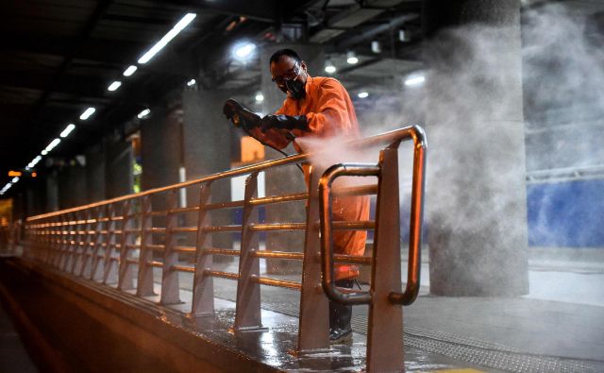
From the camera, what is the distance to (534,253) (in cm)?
1548

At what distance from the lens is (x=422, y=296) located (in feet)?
26.3

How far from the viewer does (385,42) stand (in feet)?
64.0

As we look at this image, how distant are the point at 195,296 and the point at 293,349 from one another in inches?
76.2

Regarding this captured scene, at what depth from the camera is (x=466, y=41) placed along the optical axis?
798cm

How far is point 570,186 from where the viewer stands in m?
14.1

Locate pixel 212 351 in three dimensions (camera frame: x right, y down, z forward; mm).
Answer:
(-541, 1002, 4441)

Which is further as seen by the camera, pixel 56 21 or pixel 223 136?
pixel 223 136

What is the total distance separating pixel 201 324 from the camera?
5.27m

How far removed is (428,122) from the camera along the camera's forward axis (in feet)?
27.3

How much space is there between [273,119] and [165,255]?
3.14m

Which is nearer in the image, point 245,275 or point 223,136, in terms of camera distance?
point 245,275

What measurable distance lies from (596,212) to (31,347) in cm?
1098

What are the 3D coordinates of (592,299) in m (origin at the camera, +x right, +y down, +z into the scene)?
(3.02, 1.18, 7.61)

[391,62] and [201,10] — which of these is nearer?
[201,10]

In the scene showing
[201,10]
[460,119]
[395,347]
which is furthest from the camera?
[201,10]

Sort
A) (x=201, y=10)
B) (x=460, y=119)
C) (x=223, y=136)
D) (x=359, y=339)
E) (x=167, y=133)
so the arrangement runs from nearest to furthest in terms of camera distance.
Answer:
(x=359, y=339) → (x=460, y=119) → (x=201, y=10) → (x=223, y=136) → (x=167, y=133)

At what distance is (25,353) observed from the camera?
22.1 ft

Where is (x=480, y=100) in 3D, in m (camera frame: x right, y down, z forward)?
(1.94, -0.93, 7.92)

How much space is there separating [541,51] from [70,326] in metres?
8.68

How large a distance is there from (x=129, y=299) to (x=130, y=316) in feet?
2.21

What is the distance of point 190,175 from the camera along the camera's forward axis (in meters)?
18.7

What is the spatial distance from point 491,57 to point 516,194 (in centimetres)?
151
